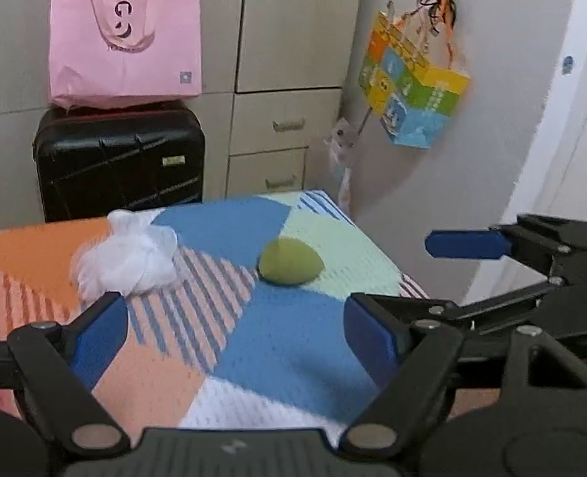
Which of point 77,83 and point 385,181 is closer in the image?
point 77,83

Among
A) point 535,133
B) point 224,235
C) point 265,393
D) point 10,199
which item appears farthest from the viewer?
point 10,199

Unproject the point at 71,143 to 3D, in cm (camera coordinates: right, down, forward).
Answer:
(-42.4, -17.9, 81.7)

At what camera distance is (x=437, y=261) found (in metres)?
1.069

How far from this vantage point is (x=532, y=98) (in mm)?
747

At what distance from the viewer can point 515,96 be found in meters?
0.782

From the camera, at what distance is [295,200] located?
528 millimetres

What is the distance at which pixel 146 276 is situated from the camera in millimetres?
338

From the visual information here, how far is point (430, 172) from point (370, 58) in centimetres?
29.6

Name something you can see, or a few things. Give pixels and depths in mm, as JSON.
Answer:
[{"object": "bench", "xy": [264, 357], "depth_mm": 341}, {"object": "black hard-shell suitcase", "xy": [119, 165], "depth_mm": 871}, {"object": "pink tote bag", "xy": [126, 46], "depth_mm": 829}]

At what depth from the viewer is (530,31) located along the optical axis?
716 mm

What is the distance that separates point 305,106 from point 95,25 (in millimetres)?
643

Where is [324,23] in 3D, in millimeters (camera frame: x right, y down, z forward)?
(94, -560, 1145)

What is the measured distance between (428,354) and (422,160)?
3.364 ft

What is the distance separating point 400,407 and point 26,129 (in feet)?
3.603

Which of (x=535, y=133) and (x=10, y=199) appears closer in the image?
(x=535, y=133)

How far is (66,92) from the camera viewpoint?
0.800 meters

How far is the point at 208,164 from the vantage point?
1242 mm
